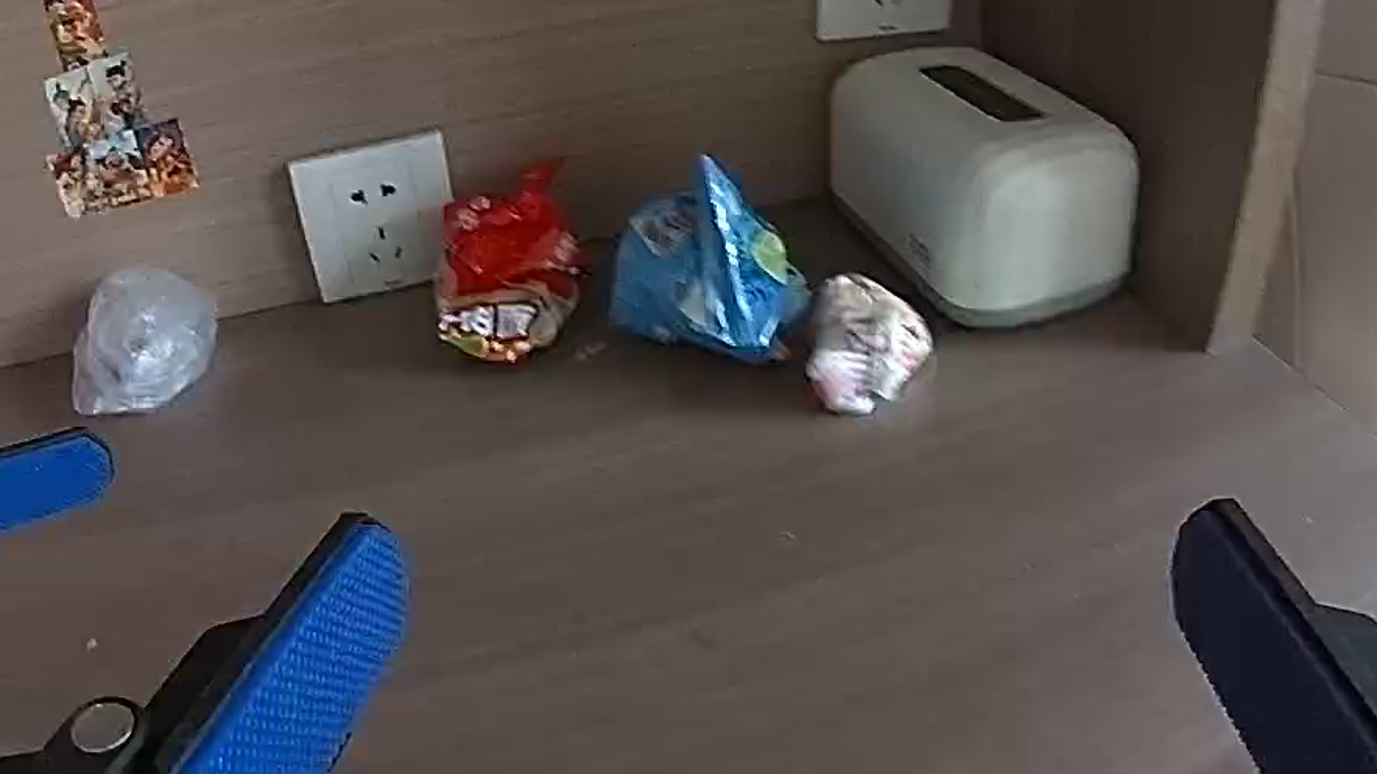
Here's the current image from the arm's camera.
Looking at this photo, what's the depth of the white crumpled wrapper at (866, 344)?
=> about 39.7 centimetres
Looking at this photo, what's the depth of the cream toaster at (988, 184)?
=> about 41.7 centimetres
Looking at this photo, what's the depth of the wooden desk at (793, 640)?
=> about 30.1 centimetres
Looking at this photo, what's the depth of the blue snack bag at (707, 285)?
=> about 40.7 centimetres
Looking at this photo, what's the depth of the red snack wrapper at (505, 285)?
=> about 43.8 centimetres
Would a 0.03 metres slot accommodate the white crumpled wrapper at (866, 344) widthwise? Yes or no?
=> no
